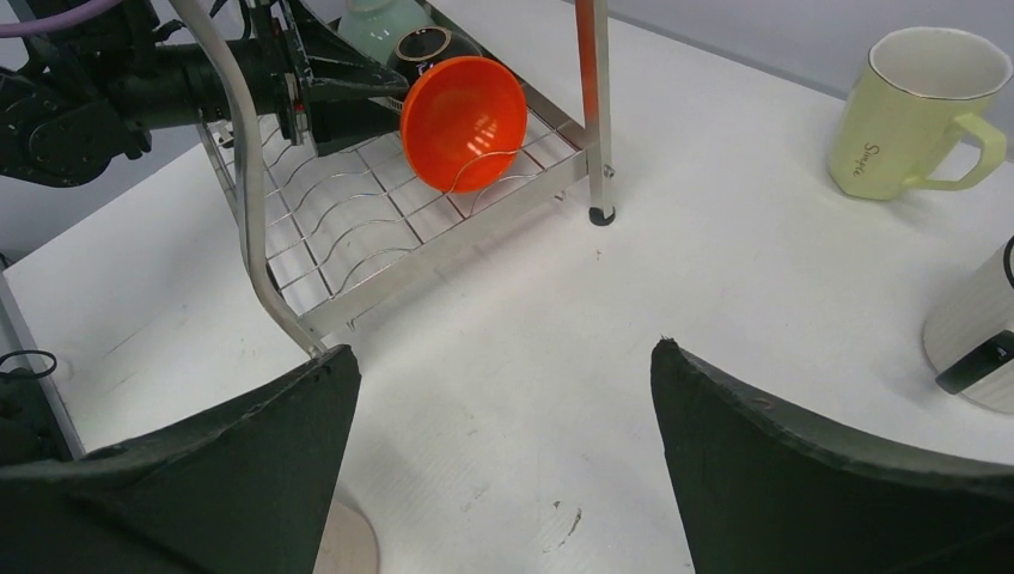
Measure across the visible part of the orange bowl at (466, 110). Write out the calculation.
Real size: about 10.8 cm
Edges: (463, 56), (463, 191)
Size in the image = 191 - 56 = 135 px
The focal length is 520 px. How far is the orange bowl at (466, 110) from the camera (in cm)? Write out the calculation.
Distance from the camera = focal length * real size / size in the image = 520 * 10.8 / 135 = 41.6 cm
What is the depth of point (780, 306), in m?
0.393
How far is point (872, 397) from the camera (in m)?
0.347
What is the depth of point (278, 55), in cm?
36.7
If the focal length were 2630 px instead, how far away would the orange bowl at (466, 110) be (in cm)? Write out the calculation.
Distance from the camera = focal length * real size / size in the image = 2630 * 10.8 / 135 = 210.4 cm
